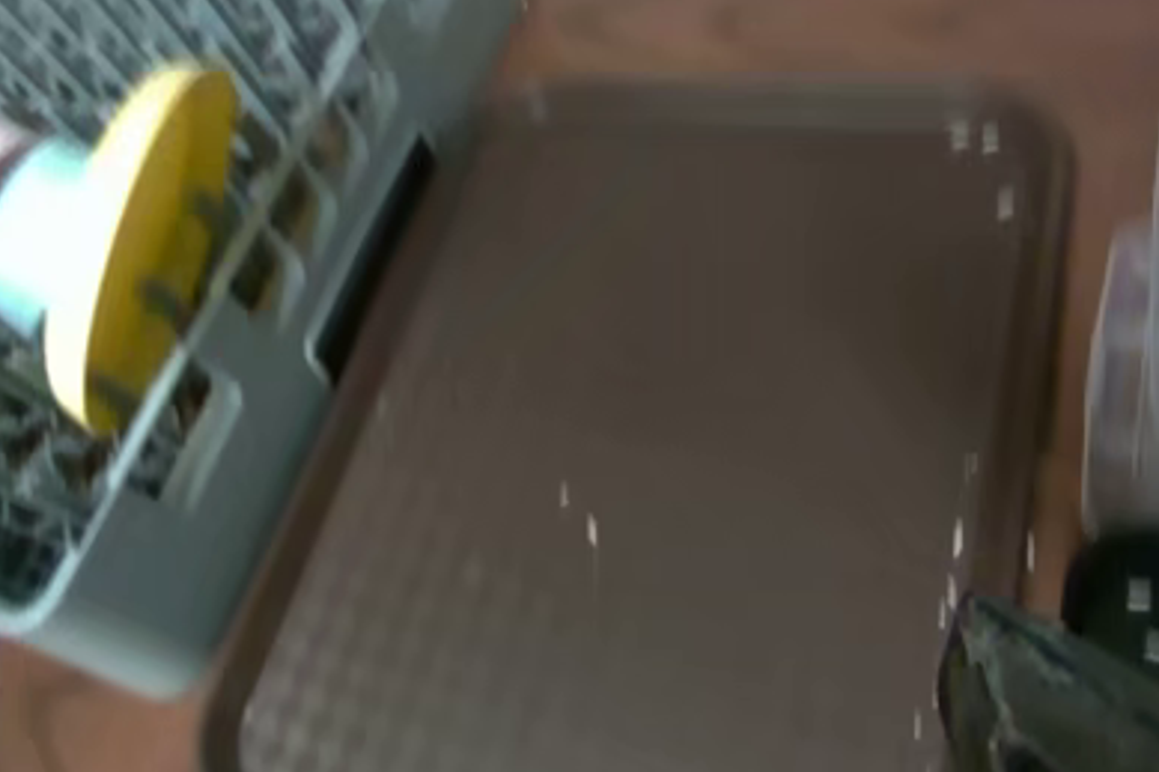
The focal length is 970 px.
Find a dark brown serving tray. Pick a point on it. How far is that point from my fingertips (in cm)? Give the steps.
Where the fingertips would meet: pixel (451, 673), depth ≈ 9.5 cm
Dark brown serving tray: pixel (662, 490), depth ≈ 41.0 cm
Forward = object depth - fingertip depth = 41.0 - 9.5 = 31.5 cm
Right of the fingertips ≈ 8.9 cm
Down from the fingertips ≈ 3.8 cm
Total distance = √(forward² + right² + down²) = √(31.5² + 8.9² + 3.8²) = 33.0 cm
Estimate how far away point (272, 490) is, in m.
0.472
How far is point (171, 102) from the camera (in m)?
0.413
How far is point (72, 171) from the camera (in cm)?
50.6
